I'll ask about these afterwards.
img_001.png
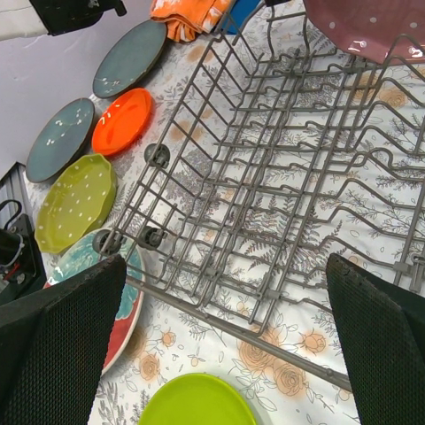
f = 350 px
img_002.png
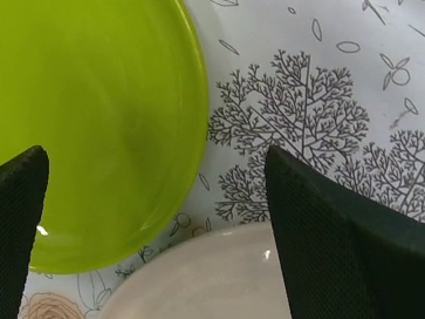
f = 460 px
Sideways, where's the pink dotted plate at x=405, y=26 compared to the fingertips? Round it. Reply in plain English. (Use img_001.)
It's 19 cm right.
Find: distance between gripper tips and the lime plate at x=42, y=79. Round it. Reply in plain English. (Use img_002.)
7 cm.
